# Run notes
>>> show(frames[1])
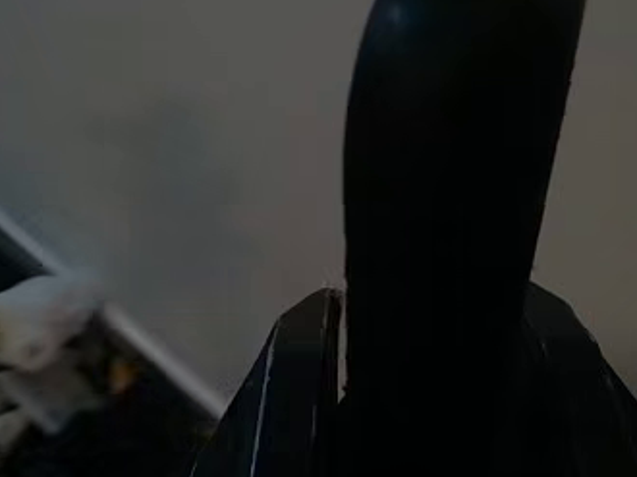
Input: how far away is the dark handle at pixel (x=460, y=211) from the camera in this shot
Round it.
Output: Roughly 7 cm.
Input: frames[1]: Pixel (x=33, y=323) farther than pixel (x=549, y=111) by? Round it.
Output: Approximately 81 cm.
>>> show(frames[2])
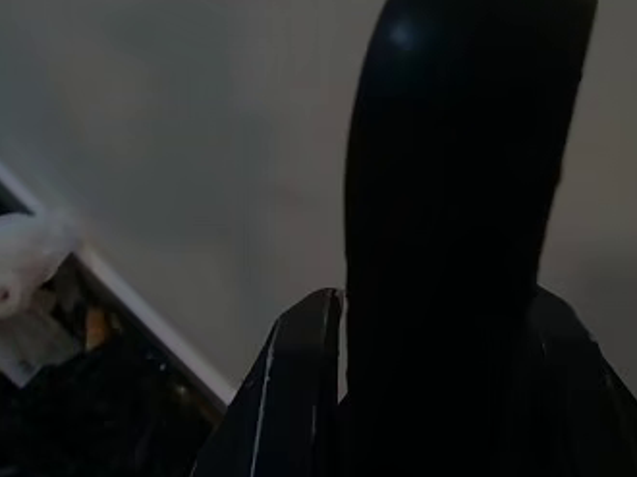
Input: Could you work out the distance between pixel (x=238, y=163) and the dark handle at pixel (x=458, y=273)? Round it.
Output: approx 38 cm
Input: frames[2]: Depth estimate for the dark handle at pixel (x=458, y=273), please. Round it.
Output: Roughly 7 cm.
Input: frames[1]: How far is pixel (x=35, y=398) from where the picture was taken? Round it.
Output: Close to 86 cm.
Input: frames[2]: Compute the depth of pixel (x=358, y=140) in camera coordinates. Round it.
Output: Looks like 7 cm.
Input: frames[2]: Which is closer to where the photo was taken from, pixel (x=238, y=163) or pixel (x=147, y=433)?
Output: Pixel (x=238, y=163) is the nearer one.
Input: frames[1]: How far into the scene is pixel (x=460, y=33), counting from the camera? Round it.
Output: Roughly 6 cm.
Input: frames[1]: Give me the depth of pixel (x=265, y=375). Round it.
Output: Its depth is about 9 cm.
